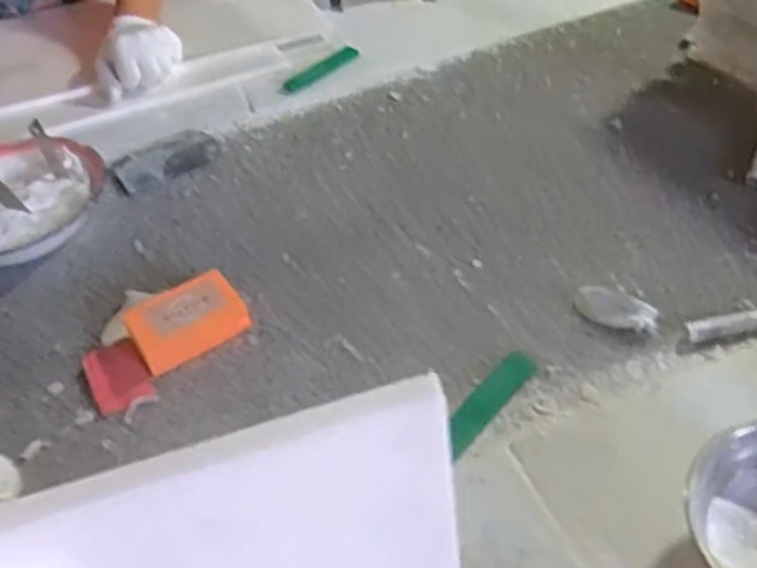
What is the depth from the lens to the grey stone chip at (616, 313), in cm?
68.3
